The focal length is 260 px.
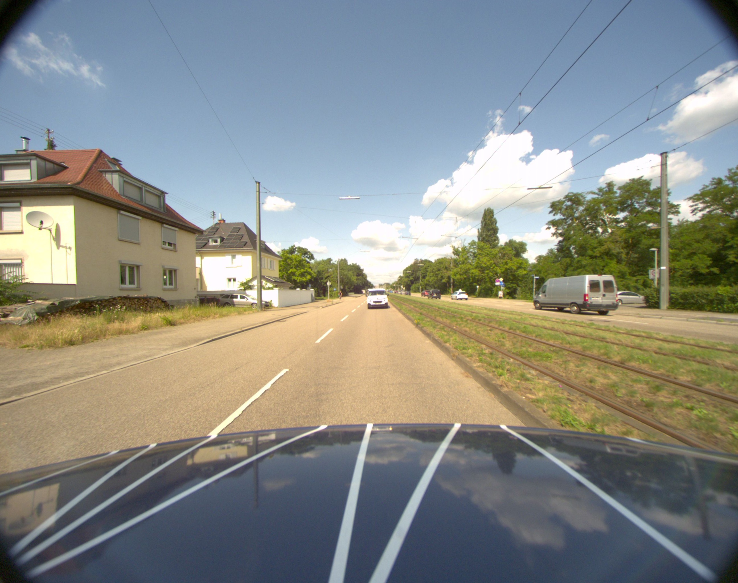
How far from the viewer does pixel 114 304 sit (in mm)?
12401

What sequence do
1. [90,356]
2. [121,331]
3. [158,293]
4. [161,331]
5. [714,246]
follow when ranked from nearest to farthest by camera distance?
[90,356] < [121,331] < [161,331] < [158,293] < [714,246]

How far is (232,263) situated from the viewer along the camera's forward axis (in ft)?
107

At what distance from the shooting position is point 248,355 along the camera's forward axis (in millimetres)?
7253

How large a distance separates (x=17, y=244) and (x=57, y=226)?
235 centimetres

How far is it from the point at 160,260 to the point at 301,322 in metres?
12.5

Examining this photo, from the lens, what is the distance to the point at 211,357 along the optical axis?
7.26 metres

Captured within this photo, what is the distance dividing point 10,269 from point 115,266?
13.6 ft

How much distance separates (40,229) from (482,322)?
21.2 m

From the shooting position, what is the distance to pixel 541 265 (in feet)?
134

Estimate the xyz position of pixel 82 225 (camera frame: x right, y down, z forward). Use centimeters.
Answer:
(-1527, -366, 1374)

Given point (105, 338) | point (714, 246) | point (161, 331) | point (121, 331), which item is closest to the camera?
point (105, 338)

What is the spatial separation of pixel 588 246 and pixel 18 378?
50674 mm

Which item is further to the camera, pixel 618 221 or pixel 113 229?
pixel 618 221

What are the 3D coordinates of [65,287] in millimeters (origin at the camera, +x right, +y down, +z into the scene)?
(-15271, -372, 12980)

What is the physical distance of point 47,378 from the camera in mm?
5580

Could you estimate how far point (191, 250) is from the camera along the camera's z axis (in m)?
21.9

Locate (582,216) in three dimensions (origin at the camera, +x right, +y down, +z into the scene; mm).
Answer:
(32285, -11813, 39547)

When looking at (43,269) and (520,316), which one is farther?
(43,269)

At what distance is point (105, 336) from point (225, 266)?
25157 mm

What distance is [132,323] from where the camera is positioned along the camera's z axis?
1086 centimetres

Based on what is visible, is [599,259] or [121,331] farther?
[599,259]

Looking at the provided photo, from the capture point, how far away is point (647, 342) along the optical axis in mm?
6823
